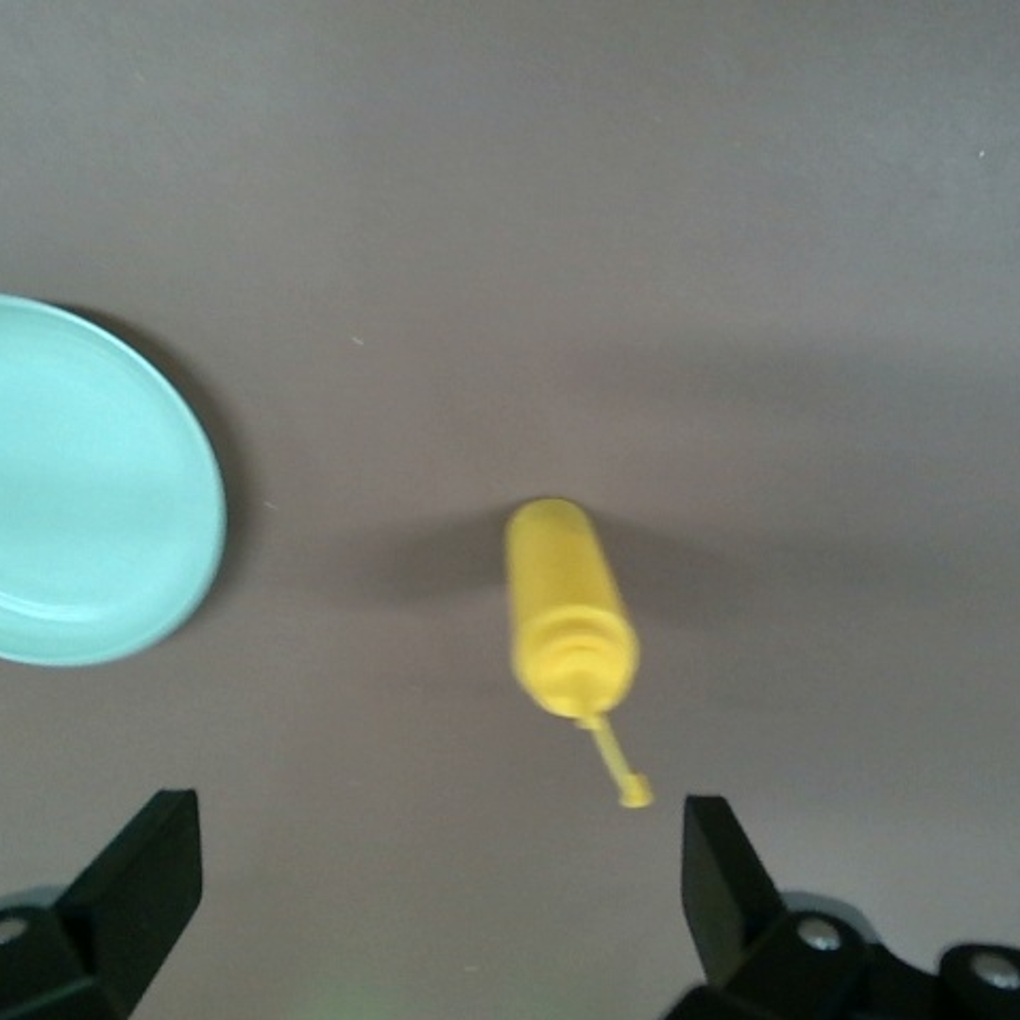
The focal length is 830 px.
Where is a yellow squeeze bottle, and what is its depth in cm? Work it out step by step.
Position in the image: (576, 653)
Edge pixels: (512, 660), (635, 649)
Span in the image = √((635 - 512)² + (660 - 649)²) = 123 px
Real span ≈ 4.9 cm
Depth = focal length · real span / span in the image = 830 · 4.9 / 123 = 33.1 cm
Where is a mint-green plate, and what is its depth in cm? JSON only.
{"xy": [20, 479], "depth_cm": 43.3}
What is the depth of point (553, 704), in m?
0.32
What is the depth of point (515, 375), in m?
0.42
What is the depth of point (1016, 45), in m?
0.38
